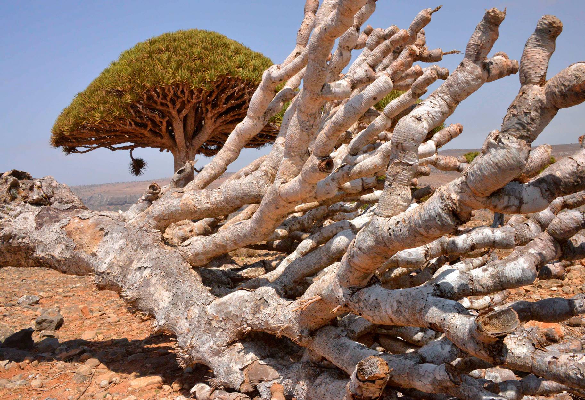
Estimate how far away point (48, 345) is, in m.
4.598
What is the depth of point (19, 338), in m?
4.547
